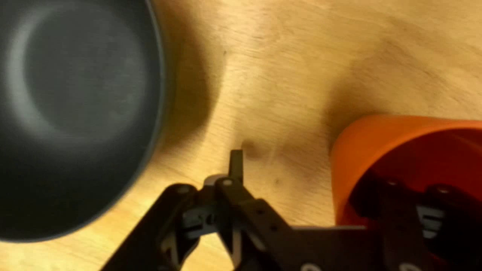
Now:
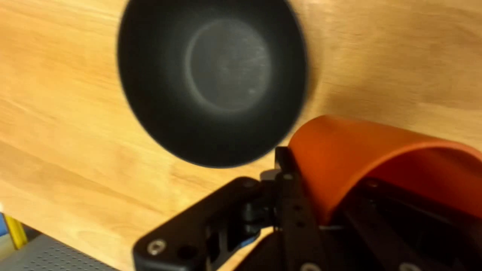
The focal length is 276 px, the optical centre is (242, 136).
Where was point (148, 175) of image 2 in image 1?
out of view
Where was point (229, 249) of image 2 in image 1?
on the gripper
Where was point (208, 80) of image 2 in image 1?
[57, 92]
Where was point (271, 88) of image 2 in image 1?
[148, 112]
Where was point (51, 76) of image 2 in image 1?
out of view
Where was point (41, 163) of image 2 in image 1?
out of view
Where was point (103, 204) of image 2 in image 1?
out of view
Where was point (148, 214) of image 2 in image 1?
out of view
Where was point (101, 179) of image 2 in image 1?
out of view
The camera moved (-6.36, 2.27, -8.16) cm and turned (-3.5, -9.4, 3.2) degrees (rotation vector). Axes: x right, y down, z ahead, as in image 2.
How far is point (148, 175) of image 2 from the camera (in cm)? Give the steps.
Match in image 1: out of view, so can't triangulate
Estimated depth ≈ 38.2 cm
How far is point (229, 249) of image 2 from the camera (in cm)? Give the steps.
Match in image 1: it moves with the camera, so can't triangulate
Estimated depth ≈ 11.1 cm
